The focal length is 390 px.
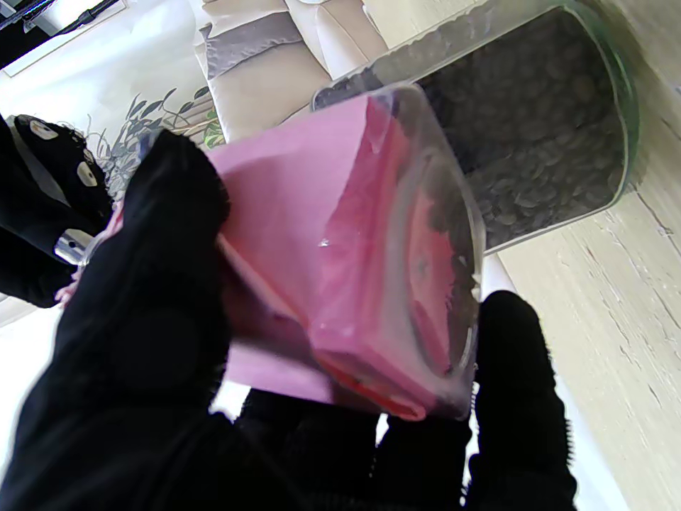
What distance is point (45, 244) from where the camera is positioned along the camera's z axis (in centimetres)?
15.0

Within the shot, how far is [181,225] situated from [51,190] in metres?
0.159

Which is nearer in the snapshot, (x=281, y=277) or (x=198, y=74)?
(x=281, y=277)

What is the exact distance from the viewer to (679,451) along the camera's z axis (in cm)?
25.2

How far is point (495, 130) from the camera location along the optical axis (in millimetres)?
159

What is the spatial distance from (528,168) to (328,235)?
0.115 m

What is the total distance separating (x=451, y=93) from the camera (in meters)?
0.162

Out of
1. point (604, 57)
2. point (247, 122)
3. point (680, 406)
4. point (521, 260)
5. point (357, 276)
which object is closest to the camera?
point (357, 276)

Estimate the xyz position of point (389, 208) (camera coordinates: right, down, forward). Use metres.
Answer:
(0.011, -0.010, 0.087)

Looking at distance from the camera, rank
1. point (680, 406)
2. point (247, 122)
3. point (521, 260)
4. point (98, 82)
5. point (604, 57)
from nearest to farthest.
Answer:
point (604, 57)
point (680, 406)
point (521, 260)
point (247, 122)
point (98, 82)

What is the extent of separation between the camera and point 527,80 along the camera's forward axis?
0.156 metres

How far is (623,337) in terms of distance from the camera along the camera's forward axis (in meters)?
0.259

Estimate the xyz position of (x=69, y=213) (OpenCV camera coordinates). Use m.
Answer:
(-0.115, -0.018, 0.157)

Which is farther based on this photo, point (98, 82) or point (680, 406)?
point (98, 82)

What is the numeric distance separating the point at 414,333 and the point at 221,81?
747mm

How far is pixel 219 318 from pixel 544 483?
92 millimetres

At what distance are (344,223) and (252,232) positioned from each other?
21 mm

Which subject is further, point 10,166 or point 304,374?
point 10,166

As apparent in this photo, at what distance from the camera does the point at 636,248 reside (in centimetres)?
20.5

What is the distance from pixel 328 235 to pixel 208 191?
0.027 meters

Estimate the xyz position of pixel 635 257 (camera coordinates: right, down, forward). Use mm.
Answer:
(153, 1, 209)

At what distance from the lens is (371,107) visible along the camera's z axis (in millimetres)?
92

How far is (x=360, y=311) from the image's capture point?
0.248 ft
